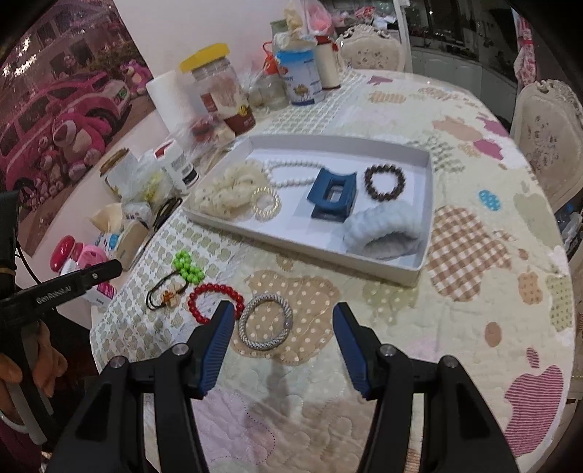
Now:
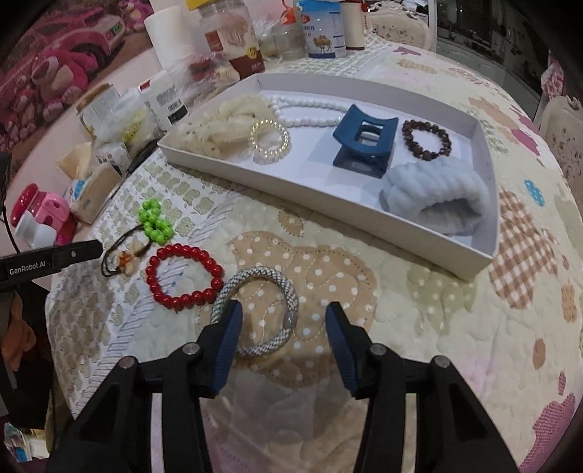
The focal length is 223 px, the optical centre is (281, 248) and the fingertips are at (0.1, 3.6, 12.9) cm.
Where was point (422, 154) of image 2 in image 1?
[377, 197]
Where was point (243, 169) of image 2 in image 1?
[249, 230]
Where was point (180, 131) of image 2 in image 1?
[198, 197]
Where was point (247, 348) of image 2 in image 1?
[262, 343]
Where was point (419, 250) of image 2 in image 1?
[369, 271]
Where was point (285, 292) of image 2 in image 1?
[283, 307]
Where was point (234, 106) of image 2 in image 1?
[236, 173]
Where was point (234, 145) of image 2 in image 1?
[240, 208]
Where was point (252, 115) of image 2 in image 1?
[250, 181]
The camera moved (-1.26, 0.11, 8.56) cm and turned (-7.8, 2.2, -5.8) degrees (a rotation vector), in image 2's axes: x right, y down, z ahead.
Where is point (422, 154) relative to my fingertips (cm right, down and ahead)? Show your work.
Same point in image 1: (377, 197)
Lens distortion: too large to triangulate
Depth ≈ 16.5 cm
Right of the camera ≈ 13.2 cm
Down from the camera ≈ -8.9 cm
From the fingertips = (right, down, depth) − fingertips = (13.2, -8.9, 16.5) − (0.1, 3.6, 12.9) = (13.1, -12.5, 3.6) cm
Is that point where the fingertips would close? no
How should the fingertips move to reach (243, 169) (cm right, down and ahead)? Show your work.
Same point in image 1: (249, 230)
Lens distortion: too large to triangulate
Depth ≈ 15.9 cm
Right of the camera ≈ -2.8 cm
Down from the camera ≈ -6.0 cm
From the fingertips = (right, down, depth) − fingertips = (-2.8, -6.0, 15.9) − (0.1, 3.6, 12.9) = (-2.9, -9.6, 3.0) cm
Is that point where the fingertips would close? no
